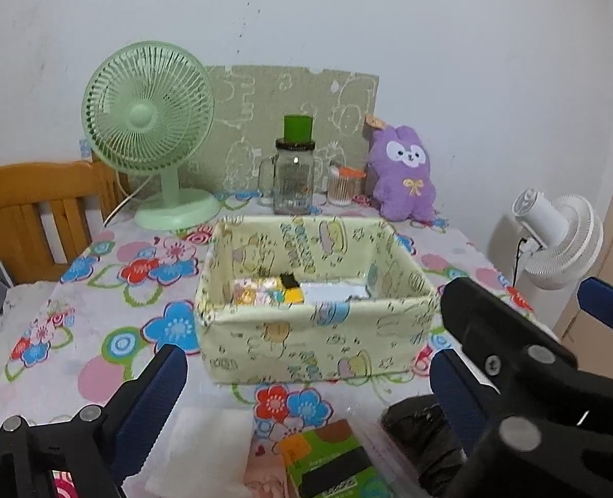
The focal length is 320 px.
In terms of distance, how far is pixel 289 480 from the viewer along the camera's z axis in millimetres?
179

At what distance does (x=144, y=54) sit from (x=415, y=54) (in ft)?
1.824

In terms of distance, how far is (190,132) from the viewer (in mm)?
434

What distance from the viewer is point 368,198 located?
2.328 feet

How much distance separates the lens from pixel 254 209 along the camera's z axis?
620 mm

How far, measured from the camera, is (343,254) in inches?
14.88

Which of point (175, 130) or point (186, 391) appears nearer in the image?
point (186, 391)

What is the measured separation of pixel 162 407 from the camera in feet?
0.279

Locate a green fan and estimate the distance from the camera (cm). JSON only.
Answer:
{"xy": [150, 131], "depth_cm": 40.0}

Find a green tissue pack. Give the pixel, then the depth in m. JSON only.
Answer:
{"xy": [335, 476], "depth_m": 0.165}

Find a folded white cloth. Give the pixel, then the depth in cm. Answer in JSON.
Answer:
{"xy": [206, 461], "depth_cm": 17.2}

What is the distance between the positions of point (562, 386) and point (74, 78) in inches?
33.17

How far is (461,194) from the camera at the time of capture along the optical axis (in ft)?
2.551

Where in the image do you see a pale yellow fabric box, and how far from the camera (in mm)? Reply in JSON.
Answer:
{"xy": [314, 342], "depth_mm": 245}

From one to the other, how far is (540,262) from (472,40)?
1.951ft

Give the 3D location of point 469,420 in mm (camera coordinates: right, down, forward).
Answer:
(42, 44, 65)

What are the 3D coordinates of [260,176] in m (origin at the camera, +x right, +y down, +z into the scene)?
(-0.101, -0.162, 0.691)

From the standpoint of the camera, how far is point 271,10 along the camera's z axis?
511 mm

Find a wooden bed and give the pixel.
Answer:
(16,214)

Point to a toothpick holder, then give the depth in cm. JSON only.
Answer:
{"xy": [343, 185], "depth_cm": 63.9}

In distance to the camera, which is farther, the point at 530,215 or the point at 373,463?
the point at 530,215

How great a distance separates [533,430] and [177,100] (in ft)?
1.585

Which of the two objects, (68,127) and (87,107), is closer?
(87,107)
